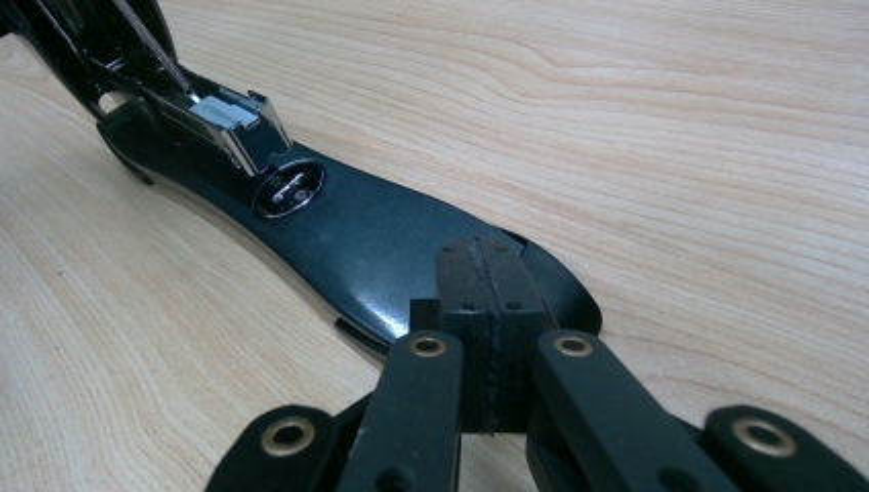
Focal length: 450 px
**Give the depth of the small oval metal plate relative to the camera. Reply in plain English.**
The depth is 154 mm.

**Okay, and how long is the small oval metal plate? Reply in plain English.**
Maybe 26 mm.

